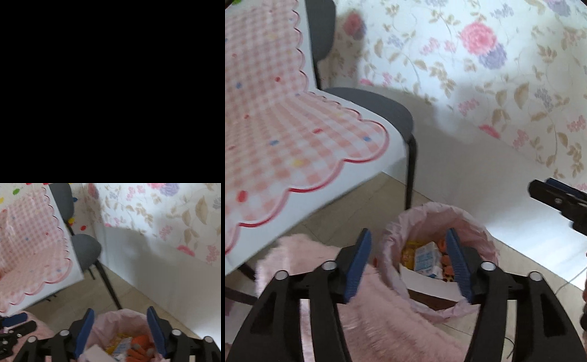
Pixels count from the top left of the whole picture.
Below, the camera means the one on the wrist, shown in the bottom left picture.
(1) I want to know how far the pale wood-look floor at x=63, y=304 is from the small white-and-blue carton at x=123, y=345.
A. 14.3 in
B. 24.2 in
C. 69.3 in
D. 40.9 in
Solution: B
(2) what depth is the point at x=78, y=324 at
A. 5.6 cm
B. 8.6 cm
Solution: B
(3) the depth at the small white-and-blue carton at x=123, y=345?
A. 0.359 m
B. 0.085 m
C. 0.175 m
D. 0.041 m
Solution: A
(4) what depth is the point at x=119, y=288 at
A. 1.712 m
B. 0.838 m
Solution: B
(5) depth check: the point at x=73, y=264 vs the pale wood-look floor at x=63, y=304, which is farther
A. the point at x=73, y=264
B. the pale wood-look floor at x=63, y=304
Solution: B
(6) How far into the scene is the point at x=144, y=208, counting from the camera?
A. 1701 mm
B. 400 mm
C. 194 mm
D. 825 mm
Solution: B
